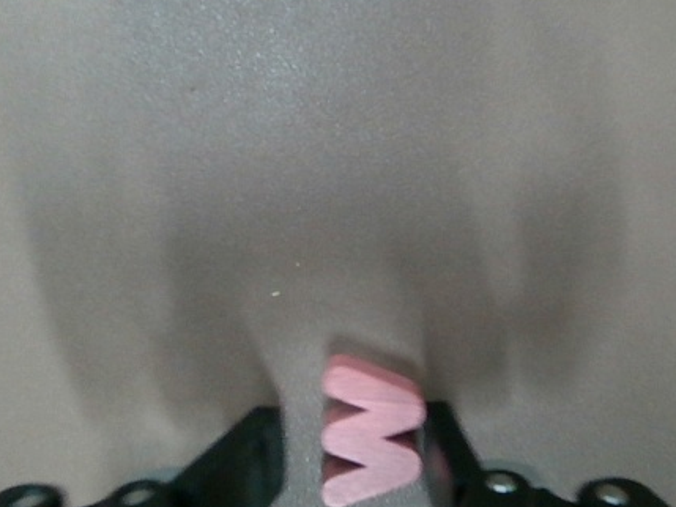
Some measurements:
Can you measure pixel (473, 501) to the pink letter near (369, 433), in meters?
0.040
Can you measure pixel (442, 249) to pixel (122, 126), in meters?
0.080
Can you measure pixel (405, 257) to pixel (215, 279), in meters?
0.046
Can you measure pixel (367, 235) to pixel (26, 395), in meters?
0.091
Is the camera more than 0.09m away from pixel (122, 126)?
Yes.
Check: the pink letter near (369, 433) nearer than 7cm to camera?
No.
